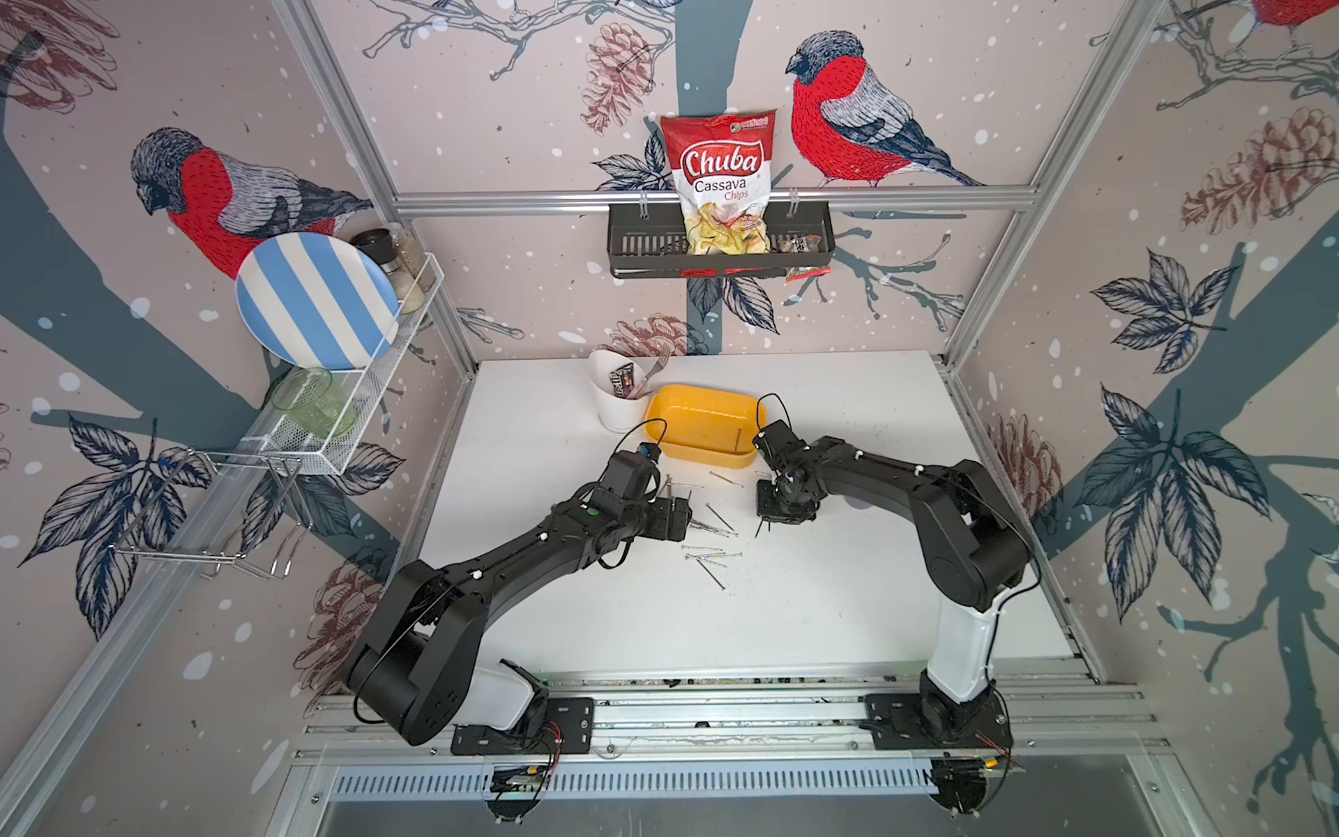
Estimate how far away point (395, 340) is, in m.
0.81
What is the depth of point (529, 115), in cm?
87.2
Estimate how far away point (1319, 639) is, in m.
0.56
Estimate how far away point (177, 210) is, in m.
0.59
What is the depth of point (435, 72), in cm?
79.9
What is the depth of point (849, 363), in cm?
124.6
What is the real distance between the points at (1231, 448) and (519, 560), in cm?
87.6
